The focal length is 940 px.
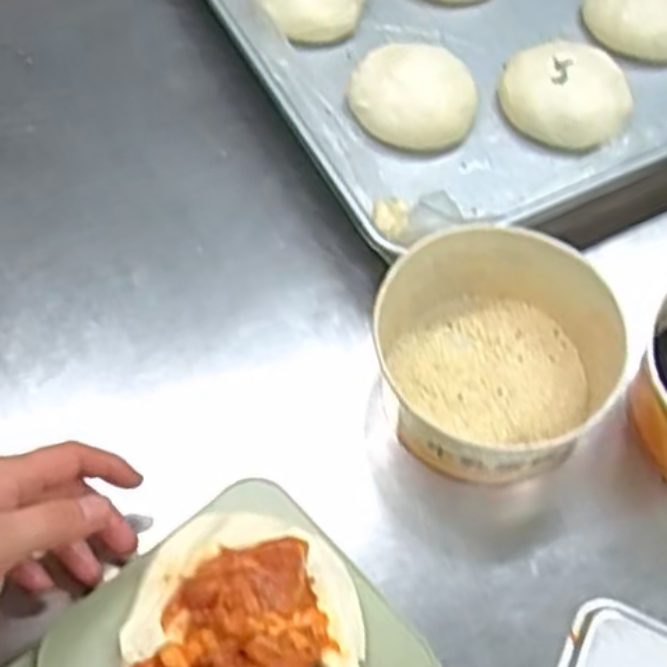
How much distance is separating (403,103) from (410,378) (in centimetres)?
19.8

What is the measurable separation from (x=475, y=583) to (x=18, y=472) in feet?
0.774

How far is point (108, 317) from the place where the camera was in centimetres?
56.4

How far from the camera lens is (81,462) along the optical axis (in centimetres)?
45.5

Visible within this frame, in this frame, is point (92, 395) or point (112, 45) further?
point (112, 45)

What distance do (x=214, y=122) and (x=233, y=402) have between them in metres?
0.213

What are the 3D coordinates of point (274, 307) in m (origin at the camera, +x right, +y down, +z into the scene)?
(-0.036, -0.016, 0.570)

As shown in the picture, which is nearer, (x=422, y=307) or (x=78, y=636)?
(x=78, y=636)

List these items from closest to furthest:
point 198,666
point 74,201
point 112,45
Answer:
point 198,666 < point 74,201 < point 112,45

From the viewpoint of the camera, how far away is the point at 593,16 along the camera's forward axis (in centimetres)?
68.4

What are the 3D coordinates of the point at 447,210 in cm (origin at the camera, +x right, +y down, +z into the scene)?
(6.6, -7.1, 53.6)

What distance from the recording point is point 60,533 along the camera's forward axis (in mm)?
406

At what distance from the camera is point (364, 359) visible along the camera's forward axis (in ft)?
1.804

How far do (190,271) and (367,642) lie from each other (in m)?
0.255

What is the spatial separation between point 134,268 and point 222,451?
0.433ft

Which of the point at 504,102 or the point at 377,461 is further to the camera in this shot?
the point at 504,102

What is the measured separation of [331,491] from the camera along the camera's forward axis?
1.719 ft

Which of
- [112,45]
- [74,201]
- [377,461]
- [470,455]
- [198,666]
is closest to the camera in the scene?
[198,666]

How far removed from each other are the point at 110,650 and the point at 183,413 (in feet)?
0.482

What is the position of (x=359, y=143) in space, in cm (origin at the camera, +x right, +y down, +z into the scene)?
(1.7, -12.9, 62.5)

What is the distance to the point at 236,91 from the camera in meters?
0.660

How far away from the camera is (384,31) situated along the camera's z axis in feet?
2.229

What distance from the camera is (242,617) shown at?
40.7 cm
